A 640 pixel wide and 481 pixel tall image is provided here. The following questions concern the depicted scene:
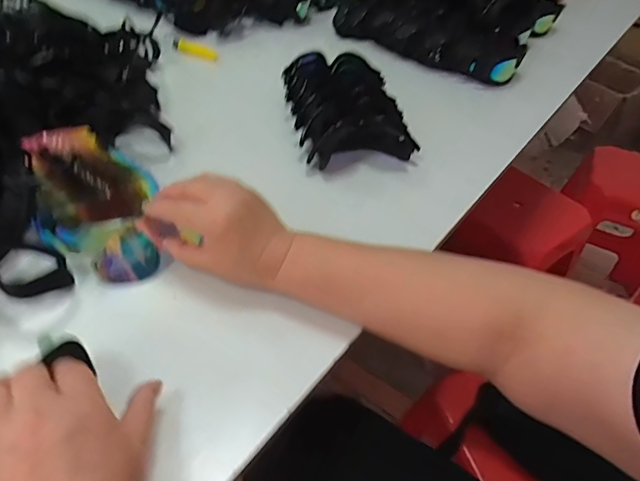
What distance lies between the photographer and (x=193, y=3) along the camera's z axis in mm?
922

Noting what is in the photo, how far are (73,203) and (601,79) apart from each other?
2.308 m

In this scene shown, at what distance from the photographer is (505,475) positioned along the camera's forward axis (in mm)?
714

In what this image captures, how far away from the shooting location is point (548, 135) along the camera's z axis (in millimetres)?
1435

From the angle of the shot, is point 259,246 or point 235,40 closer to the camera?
point 259,246

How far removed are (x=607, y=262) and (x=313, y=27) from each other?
51.09 inches

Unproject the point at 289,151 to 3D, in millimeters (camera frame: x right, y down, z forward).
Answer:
(-41, -118, 644)

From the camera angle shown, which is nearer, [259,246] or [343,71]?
[259,246]

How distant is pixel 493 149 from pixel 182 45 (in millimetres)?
629

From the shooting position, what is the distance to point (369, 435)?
0.565 meters

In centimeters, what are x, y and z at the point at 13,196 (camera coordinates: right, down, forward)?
(-29.0, -4.2, 44.7)

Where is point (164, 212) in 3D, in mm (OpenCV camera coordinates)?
(-139, -25, 428)

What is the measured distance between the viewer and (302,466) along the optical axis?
549 mm

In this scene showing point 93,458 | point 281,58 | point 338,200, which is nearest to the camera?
point 93,458

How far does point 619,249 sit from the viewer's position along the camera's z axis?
1630 millimetres

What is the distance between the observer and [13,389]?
0.288 m

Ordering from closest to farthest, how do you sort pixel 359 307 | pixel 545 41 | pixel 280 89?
pixel 359 307, pixel 280 89, pixel 545 41

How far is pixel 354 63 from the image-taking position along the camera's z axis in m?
0.741

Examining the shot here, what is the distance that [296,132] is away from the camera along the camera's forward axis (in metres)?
0.641

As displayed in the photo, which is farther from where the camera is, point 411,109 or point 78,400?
point 411,109

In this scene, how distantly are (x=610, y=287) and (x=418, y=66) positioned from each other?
4.110ft

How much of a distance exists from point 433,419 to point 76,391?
66.6 cm

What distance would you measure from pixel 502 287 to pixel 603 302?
6.4 centimetres
